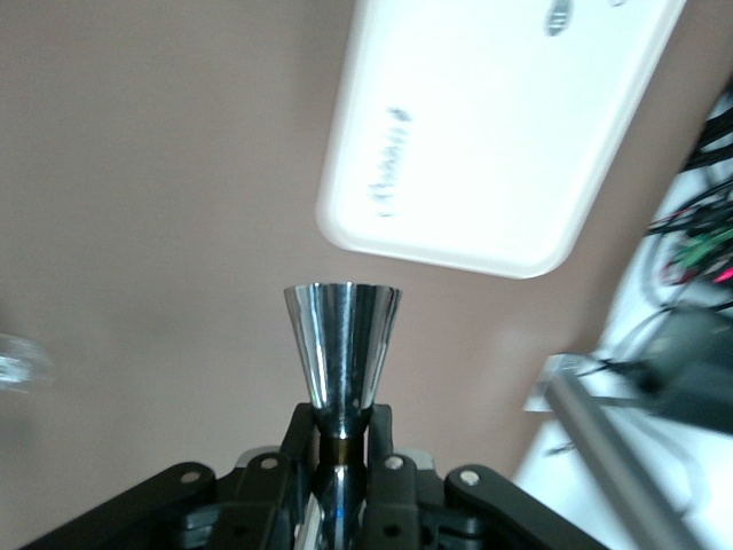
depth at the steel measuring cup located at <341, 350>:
0.135 metres
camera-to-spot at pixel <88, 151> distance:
0.331 metres
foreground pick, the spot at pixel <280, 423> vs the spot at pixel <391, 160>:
The spot at pixel <391, 160>
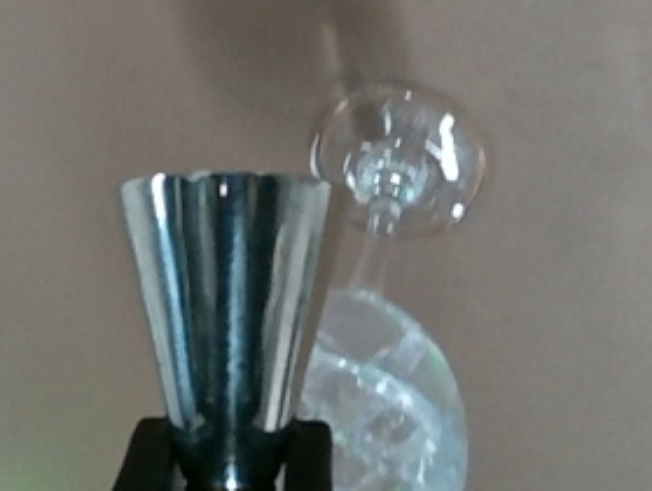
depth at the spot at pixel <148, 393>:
0.476 metres
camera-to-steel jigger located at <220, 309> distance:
0.138 metres
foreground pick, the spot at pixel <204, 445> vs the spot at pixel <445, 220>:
The spot at pixel <204, 445>
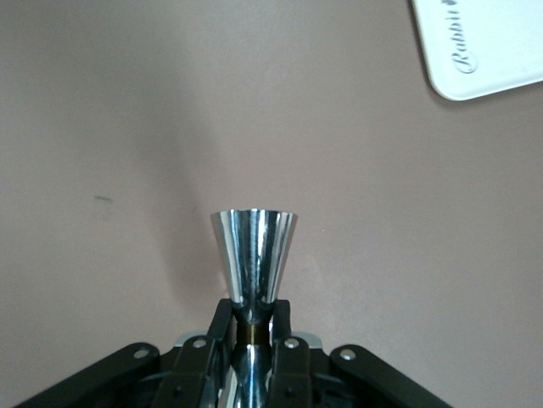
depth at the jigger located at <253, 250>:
0.137 metres
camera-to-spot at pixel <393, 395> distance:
0.090 metres
